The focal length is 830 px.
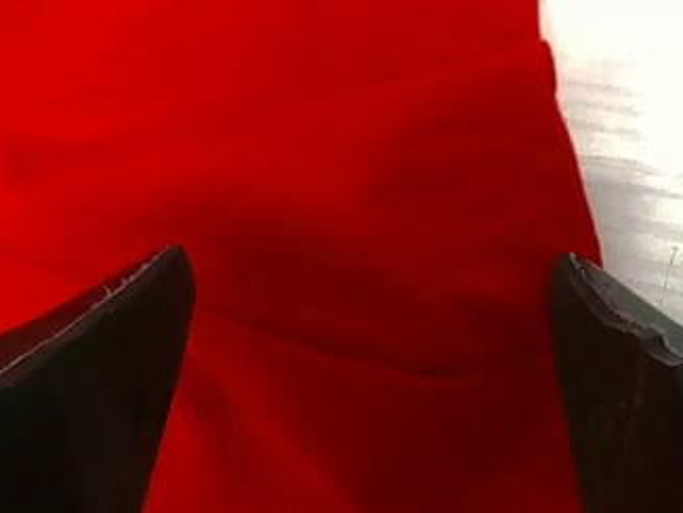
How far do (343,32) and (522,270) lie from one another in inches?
2.31

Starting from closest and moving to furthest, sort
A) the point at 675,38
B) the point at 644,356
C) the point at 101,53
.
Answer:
the point at 644,356
the point at 675,38
the point at 101,53

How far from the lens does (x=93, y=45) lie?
0.564ft

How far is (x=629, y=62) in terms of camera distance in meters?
0.153

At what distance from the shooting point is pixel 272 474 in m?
0.174

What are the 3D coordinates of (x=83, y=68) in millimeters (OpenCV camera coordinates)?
(-54, -39, 173)

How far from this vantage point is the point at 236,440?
17.5cm

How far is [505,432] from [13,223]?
0.111 metres

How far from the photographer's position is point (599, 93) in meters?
0.154

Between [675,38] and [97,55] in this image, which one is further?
[97,55]

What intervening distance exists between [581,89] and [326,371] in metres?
0.076

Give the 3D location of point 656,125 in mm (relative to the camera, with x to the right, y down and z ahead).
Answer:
(61, -25, 153)

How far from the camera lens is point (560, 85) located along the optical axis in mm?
156

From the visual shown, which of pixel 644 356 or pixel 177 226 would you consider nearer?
pixel 644 356

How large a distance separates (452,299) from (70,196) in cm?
8.3

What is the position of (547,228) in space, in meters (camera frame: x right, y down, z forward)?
(0.040, -0.006, 0.157)

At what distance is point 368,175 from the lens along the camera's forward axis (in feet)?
0.535

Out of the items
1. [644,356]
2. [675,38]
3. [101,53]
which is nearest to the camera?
[644,356]

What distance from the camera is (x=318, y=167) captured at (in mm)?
165

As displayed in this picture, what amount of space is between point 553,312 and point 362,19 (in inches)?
2.66

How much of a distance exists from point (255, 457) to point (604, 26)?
0.365 ft

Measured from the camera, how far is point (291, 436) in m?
0.172

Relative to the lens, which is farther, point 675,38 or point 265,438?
point 265,438
